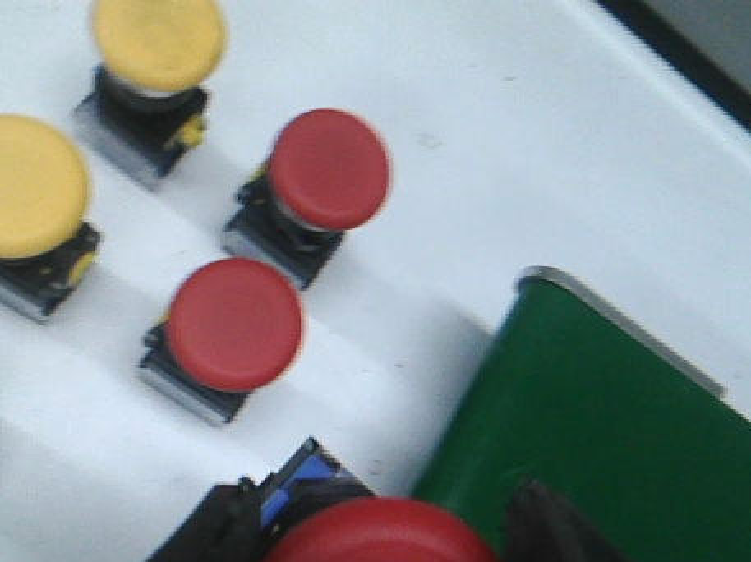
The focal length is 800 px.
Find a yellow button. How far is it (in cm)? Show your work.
Location: (10, 179)
Edges: (9, 115), (9, 258)
Apparent size = 258 − 115 = 143 px
Physical size ≈ 3.8 cm
Depth = focal length × physical size / apparent size = 800 × 3.8 / 143 = 21.3 cm
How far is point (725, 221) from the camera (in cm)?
39.2
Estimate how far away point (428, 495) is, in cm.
24.3
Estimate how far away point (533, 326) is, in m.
0.263
